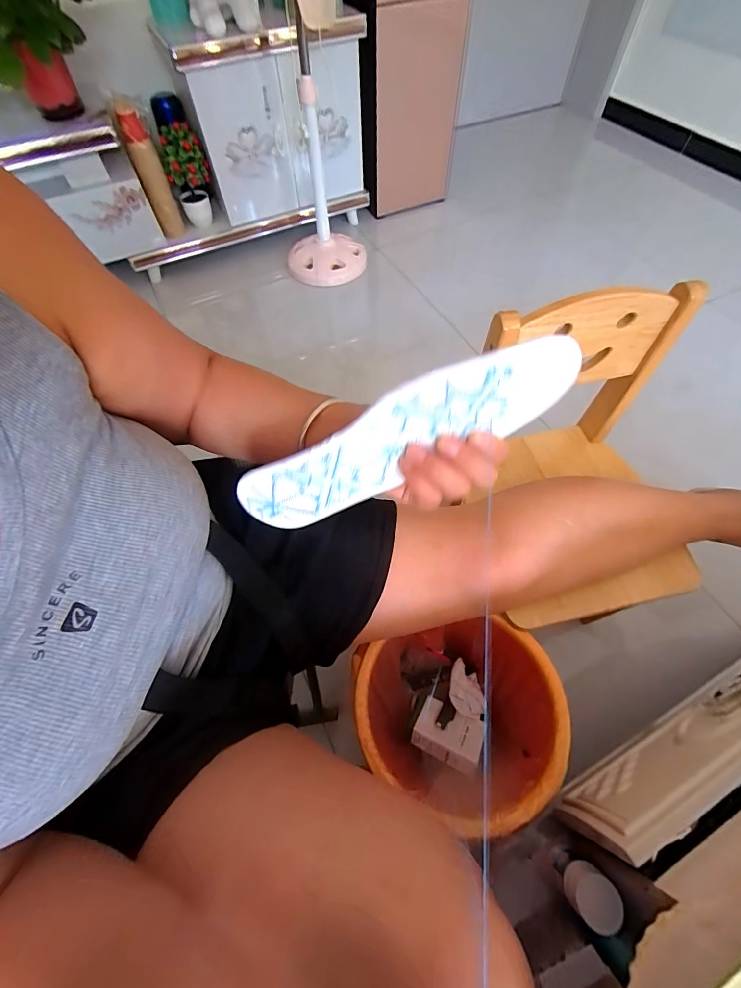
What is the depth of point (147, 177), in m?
1.123
